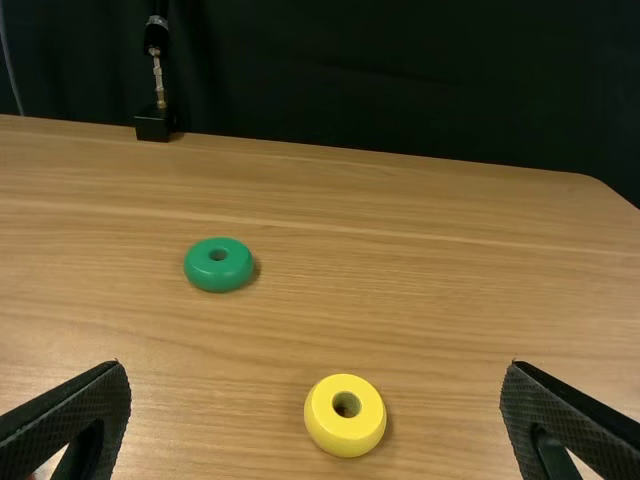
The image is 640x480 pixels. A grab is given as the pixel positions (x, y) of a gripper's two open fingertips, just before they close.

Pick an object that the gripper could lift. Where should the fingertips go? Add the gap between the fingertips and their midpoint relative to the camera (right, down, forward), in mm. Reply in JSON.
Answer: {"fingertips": [[172, 273], [265, 267]], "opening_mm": 79, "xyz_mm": [-81, 25, 336]}

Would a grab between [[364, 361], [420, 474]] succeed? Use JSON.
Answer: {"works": false, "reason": "slips"}

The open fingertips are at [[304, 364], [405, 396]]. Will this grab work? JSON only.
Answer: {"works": false, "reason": "slips"}

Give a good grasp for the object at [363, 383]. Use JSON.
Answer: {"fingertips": [[288, 403], [399, 441]]}

